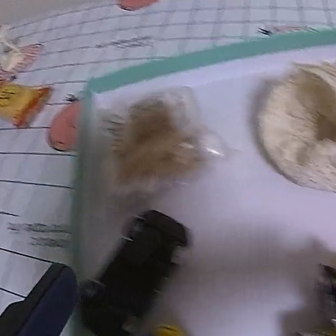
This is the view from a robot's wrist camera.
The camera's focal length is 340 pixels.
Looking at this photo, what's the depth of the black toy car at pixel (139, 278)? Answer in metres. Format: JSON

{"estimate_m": 0.167}

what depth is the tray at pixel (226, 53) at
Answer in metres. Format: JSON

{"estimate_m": 0.255}

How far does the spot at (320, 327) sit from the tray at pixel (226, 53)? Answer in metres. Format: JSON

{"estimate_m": 0.207}

